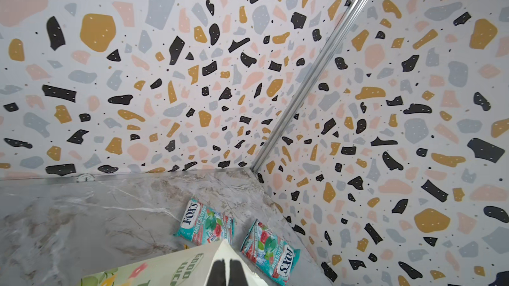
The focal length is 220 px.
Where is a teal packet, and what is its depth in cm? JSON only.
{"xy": [267, 250], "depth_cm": 57.6}
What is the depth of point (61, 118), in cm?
45.1
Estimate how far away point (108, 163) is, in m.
0.579
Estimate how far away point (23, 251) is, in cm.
38.0
